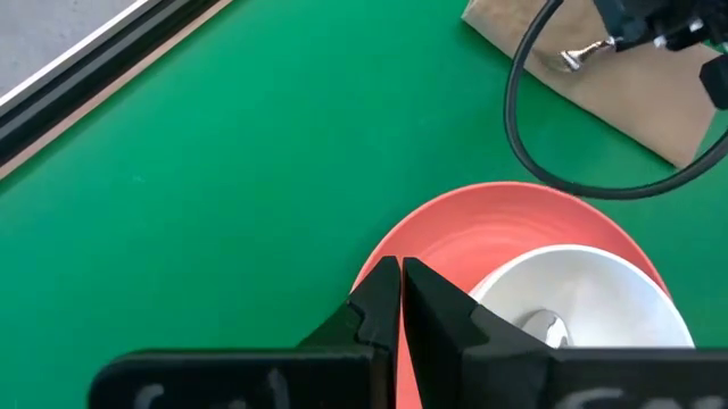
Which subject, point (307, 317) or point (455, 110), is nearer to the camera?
point (307, 317)

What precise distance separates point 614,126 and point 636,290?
16.1cm

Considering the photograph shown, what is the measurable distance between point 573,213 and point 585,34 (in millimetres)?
172

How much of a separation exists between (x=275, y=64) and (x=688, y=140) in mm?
376

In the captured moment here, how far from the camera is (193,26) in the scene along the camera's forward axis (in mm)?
310

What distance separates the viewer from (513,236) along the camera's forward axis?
0.306 meters

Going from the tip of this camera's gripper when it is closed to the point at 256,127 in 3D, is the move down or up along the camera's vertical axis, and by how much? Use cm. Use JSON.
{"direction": "up", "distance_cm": 8.6}

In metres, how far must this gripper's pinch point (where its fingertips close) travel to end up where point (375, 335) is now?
0.049

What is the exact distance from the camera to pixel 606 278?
0.246m

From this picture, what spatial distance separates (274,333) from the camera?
0.273 m

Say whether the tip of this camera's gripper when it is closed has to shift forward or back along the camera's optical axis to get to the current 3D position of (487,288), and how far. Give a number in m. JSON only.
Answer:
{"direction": "forward", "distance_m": 0.116}

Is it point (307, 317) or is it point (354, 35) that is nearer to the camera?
point (307, 317)

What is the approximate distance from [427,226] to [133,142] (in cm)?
24.0

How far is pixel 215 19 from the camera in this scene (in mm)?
317

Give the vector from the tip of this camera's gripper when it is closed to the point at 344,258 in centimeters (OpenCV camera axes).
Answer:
(-2.8, 2.1, 18.3)

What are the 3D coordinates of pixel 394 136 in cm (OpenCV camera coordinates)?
(2.4, -6.2, 32.3)

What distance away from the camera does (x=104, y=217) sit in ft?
0.895

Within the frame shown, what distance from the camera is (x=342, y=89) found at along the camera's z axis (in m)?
0.325

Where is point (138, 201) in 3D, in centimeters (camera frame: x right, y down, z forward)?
(-17.5, -0.5, 27.9)

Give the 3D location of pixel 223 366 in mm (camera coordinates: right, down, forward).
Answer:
(-14, 15, 35)

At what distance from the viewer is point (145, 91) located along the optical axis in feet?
0.973

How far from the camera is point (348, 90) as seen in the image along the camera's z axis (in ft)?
1.070

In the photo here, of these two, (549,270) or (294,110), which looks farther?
(294,110)

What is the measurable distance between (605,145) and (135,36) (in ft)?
1.342
